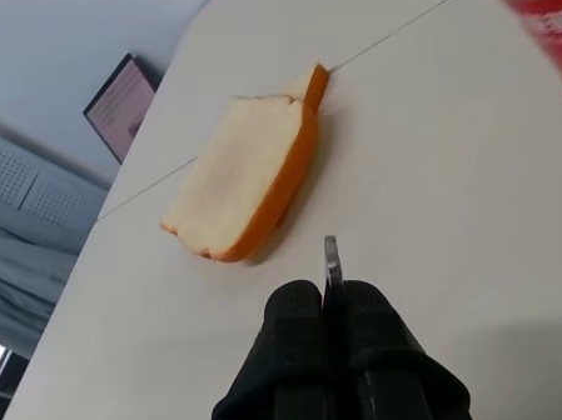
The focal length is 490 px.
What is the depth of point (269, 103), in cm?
30.0
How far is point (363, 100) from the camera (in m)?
0.262
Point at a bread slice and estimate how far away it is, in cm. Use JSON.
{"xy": [243, 183], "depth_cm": 28.0}
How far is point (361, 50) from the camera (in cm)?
28.8
